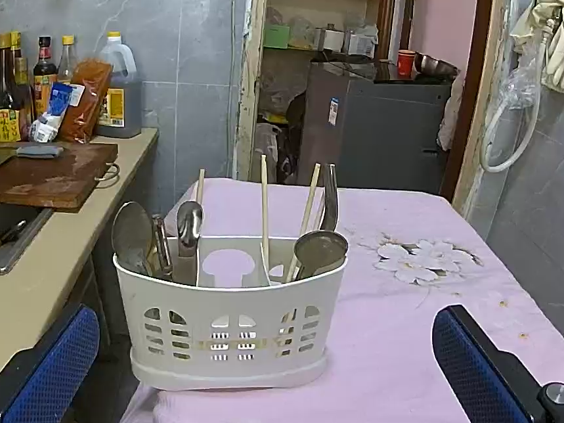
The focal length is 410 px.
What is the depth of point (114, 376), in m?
1.12
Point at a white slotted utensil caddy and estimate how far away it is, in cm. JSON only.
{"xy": [259, 332], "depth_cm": 30.9}
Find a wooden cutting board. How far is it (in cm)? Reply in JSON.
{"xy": [55, 183], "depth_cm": 60.0}
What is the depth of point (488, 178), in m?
1.14
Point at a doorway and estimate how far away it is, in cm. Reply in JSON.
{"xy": [398, 14], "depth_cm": 202.6}
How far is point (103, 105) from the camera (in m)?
0.88
